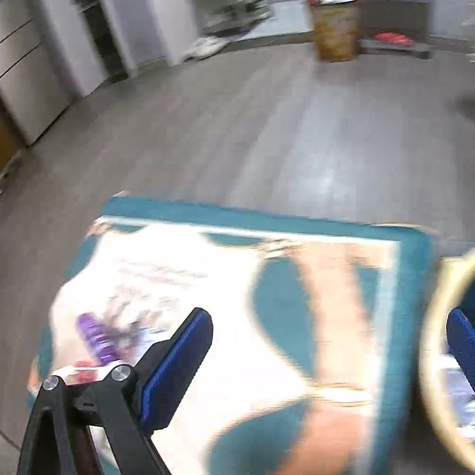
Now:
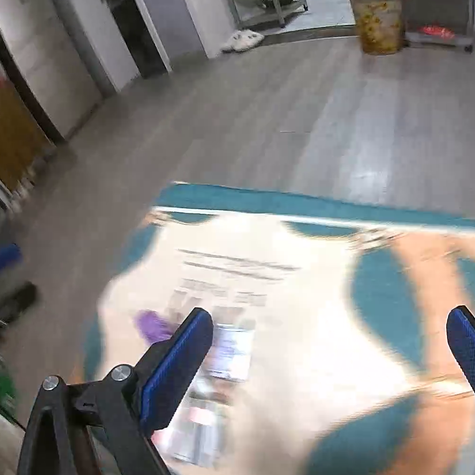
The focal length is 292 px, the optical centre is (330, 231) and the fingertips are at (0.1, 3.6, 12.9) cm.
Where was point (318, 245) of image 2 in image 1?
[229, 254]
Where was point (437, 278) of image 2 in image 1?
[335, 286]
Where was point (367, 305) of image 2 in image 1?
[266, 311]
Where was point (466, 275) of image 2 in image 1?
[365, 283]
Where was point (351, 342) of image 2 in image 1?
[250, 346]
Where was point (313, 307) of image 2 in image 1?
[219, 312]
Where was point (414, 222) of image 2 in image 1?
[320, 231]
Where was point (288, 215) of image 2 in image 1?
[206, 226]
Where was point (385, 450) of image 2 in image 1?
[281, 451]
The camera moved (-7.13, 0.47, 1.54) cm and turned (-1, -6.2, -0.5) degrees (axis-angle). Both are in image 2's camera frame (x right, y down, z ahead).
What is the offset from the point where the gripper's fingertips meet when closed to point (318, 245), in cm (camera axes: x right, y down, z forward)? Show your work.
In image 1: (229, 254)
Lens distortion: too large to triangulate
Estimated depth ≈ 32.5 cm
Right of the camera = (x − centre x) × depth ÷ focal length = (318 − 330) × 32.5 ÷ 292 = -1.3 cm
Down from the camera = (y − centre y) × depth ÷ focal length = (245 − 231) × 32.5 ÷ 292 = 1.6 cm
From the fingertips = (right, down, depth) − fingertips = (-1.3, 1.6, 32.5) − (0.1, 3.6, 12.9) = (-1.4, -2.0, 19.6) cm
Between the fingers? no
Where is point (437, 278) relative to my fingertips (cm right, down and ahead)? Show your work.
In image 1: (335, 286)
Lens distortion: too large to triangulate
Estimated depth ≈ 27.6 cm
Right of the camera ≈ 10.8 cm
Down from the camera ≈ 4.8 cm
From the fingertips = (right, down, depth) − fingertips = (10.8, 4.8, 27.6) − (0.1, 3.6, 12.9) = (10.7, 1.2, 14.7) cm
Between the fingers? no
